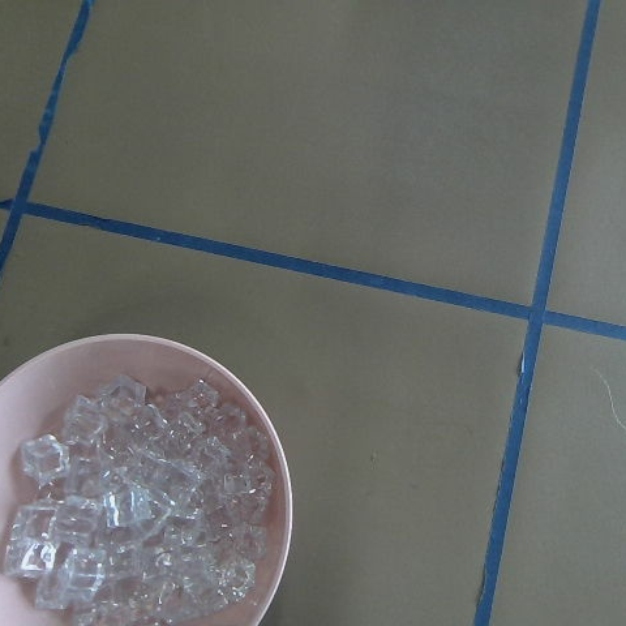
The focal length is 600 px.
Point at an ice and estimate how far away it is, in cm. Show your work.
Location: (44, 455)
Edge pixels: (24, 467), (68, 451)
Size in pixels = sqrt((68 - 24)**2 + (467 - 451)**2) = 47 px
Real size ~ 2.9 cm
Depth = focal length * real size / size in pixels = 600 * 2.9 / 47 = 37.0 cm
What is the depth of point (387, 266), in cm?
45.4
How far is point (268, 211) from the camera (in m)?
0.462
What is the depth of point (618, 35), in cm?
48.2
